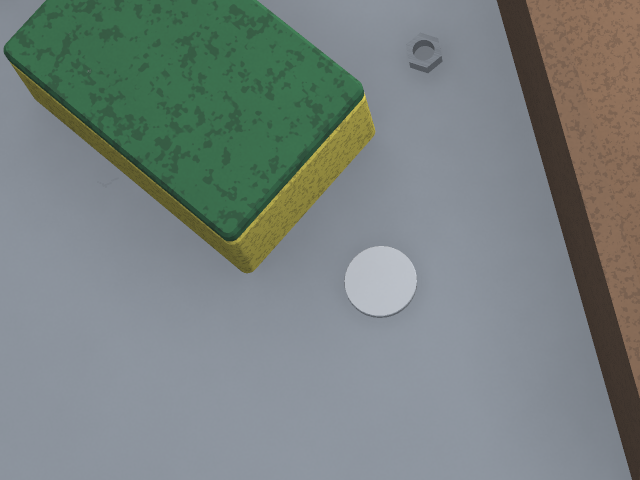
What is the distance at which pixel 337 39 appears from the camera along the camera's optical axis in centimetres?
71.7

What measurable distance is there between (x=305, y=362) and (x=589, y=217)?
145 millimetres

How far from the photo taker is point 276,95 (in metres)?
0.672

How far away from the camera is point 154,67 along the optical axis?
678 mm

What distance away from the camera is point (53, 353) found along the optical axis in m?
0.700

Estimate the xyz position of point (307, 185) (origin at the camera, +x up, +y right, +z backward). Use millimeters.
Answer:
(15, -4, -685)

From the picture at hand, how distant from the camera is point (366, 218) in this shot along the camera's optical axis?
0.700 m

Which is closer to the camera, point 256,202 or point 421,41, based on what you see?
point 256,202

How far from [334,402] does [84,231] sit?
9.0 centimetres

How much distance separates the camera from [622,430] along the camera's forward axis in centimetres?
65.4

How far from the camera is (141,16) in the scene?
68.3 centimetres

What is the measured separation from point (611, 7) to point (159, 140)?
0.457 feet

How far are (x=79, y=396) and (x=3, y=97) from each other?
95 mm

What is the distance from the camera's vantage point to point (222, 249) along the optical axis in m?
0.688

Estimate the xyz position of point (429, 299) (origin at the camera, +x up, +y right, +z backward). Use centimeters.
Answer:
(-1.7, 3.1, -69.1)

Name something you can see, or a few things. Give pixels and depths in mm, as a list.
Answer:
- nut [419, 43]: 710 mm
